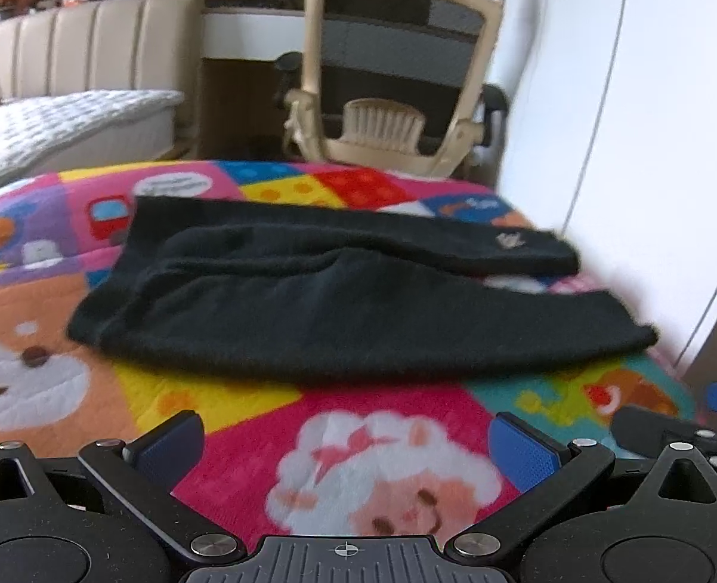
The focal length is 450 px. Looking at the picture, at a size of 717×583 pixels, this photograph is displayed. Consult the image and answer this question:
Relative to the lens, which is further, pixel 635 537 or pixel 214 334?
pixel 214 334

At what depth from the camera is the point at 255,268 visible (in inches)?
13.39

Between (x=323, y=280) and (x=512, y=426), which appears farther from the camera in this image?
(x=323, y=280)

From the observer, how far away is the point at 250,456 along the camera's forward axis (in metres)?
0.211

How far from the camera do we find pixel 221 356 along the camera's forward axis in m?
0.251

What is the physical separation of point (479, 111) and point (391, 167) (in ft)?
0.926

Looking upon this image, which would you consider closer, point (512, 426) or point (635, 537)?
point (635, 537)

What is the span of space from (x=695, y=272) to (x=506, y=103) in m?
0.814

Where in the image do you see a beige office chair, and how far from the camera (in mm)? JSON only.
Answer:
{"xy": [391, 74], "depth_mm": 1009}

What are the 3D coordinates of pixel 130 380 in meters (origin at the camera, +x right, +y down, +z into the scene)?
(-0.135, 0.052, 0.237)

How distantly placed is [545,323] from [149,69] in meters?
1.333

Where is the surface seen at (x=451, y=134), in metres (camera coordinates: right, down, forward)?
(0.229, -0.386, 1.038)

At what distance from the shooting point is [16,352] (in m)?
0.223

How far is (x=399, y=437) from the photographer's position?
239 mm

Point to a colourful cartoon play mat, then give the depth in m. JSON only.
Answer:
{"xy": [379, 474], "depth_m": 0.215}

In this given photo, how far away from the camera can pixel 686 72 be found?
380 millimetres

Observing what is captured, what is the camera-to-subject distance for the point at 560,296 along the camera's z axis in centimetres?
38.8

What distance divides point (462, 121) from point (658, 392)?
2.925 ft

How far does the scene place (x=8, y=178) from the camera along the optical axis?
21.21 inches
